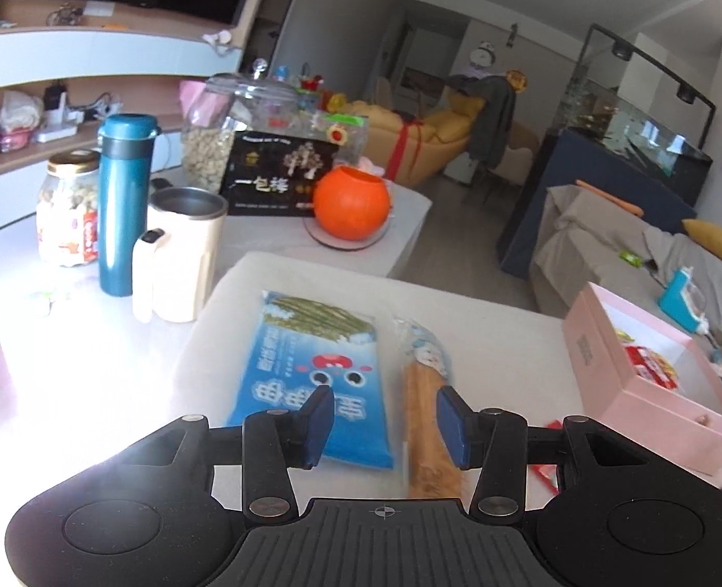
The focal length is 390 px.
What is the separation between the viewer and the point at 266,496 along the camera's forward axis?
0.204 feet

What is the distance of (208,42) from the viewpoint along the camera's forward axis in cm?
172.1

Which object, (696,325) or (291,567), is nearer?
(291,567)

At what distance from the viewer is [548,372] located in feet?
1.11

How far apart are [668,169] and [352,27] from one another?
357.3 centimetres

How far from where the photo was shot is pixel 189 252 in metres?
0.37

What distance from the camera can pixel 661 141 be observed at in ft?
5.38

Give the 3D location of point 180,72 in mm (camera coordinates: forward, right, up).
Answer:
(1689, -996, 1195)

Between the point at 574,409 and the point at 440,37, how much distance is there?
21.316 ft

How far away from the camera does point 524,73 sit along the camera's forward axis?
4452 millimetres

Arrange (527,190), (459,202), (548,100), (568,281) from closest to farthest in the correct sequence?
(568,281), (527,190), (459,202), (548,100)

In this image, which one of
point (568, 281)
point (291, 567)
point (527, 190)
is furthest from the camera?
point (527, 190)

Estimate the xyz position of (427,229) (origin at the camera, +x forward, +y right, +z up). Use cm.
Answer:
(234.7, 40.6, 39.5)

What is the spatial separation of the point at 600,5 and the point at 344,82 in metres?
3.15

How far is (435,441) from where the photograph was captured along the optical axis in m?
0.19

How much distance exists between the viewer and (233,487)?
164 mm

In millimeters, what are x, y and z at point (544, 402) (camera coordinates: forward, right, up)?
(294, 155, -93)

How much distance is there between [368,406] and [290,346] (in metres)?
0.06

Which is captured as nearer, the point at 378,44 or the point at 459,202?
the point at 459,202

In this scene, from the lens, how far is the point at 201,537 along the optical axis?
0.161 ft

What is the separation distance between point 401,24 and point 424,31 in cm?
51.8

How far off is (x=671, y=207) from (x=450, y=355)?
2193 millimetres

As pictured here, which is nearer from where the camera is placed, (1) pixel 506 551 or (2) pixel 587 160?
(1) pixel 506 551
